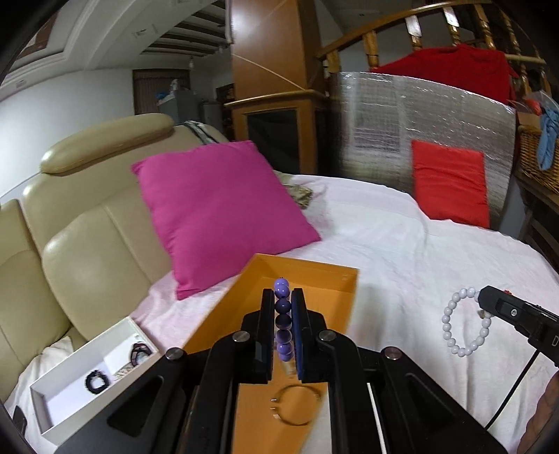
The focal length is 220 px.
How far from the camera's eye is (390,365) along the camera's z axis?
0.060 meters

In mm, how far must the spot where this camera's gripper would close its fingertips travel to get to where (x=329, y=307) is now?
262

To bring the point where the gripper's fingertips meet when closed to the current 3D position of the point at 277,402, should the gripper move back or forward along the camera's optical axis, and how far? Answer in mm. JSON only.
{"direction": "forward", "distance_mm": 98}

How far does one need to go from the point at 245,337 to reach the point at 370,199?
677mm

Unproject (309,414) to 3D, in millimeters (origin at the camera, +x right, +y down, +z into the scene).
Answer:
(39, 227, 209)

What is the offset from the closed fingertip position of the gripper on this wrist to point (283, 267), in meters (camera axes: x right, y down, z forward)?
(0.007, 0.018, 0.284)

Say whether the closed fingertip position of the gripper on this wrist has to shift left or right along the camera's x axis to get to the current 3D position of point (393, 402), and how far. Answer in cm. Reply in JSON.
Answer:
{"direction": "right", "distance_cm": 3.6}

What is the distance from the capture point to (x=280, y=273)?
43.0 centimetres

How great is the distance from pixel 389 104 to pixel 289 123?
0.505 metres

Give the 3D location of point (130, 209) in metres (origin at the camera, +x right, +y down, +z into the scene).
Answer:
(-0.374, -0.077, 0.443)

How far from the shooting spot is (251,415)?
21.5 cm

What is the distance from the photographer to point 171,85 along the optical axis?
120.28 inches

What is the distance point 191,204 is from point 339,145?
34.79 inches

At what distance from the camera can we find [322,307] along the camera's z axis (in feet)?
1.191

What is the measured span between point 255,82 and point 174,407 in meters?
1.120

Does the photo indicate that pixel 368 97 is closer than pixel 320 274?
No

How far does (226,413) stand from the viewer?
4.6 cm

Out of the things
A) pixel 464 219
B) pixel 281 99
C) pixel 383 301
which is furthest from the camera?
pixel 281 99

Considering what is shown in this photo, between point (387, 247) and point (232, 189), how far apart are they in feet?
1.385

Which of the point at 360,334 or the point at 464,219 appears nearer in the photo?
the point at 360,334

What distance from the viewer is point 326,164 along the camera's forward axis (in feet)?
3.467

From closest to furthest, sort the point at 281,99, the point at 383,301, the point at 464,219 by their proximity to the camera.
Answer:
1. the point at 383,301
2. the point at 464,219
3. the point at 281,99

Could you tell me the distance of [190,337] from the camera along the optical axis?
273 mm

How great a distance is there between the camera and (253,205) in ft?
1.606

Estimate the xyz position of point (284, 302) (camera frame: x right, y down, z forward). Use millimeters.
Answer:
(3, 36, 119)

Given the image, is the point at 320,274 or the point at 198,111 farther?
the point at 198,111

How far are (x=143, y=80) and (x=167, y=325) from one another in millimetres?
4920
